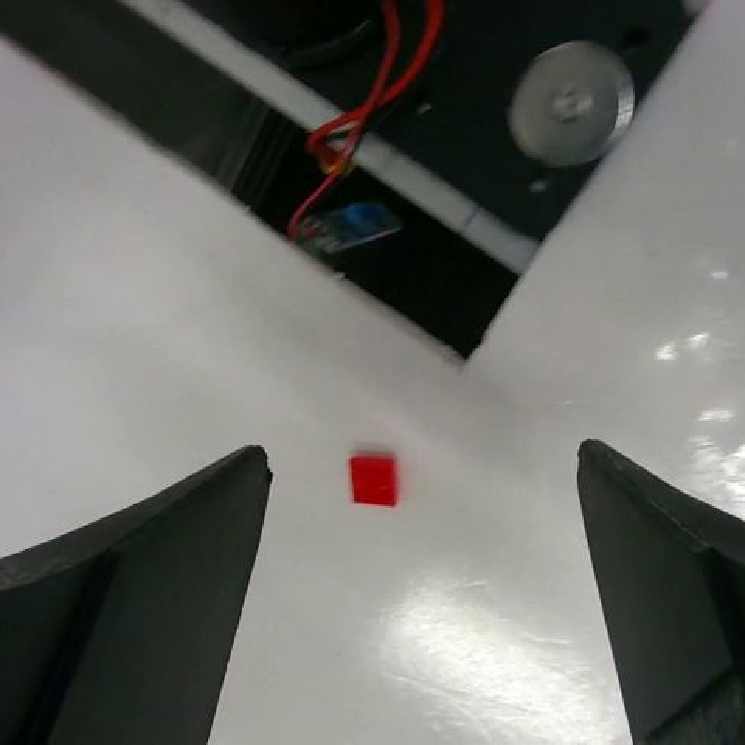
The small red lego chip at (374, 480), left or right of the fingertips, and how much in centimeters? Return JSON. Positive means left.
Answer: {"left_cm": 1.8}
The metal disc at (568, 101), left or right of the fingertips, and how much in centimeters? Return JSON. Positive means left.
Answer: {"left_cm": -3.9}
What's the depth to the metal disc at (568, 101) in centimeters? Return JSON.
Answer: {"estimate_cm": 16.1}
